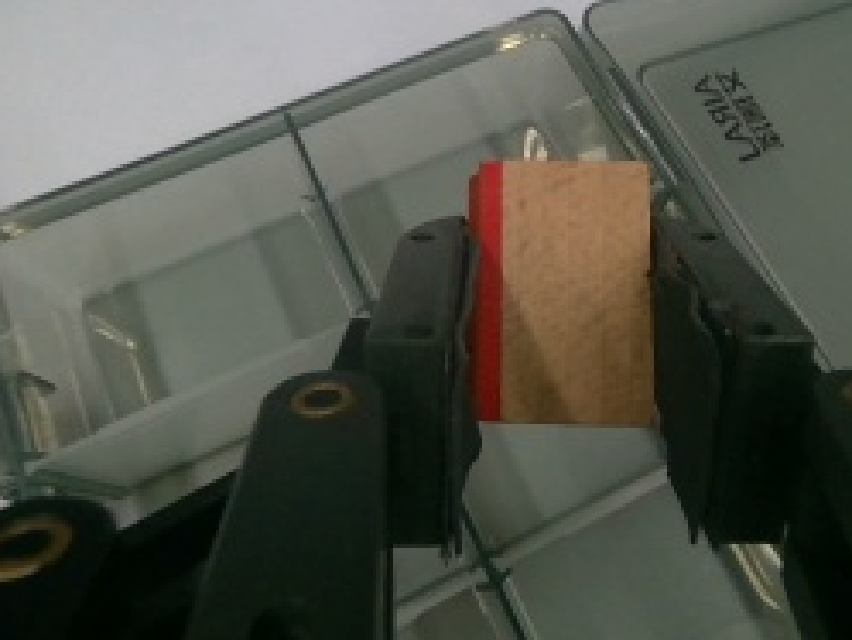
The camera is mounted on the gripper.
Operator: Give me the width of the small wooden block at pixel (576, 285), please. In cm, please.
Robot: 1.9 cm wide.
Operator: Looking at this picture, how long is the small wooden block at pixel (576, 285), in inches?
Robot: Maybe 1.2 in.
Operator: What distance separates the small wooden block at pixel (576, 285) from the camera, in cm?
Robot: Estimated at 8.4 cm.
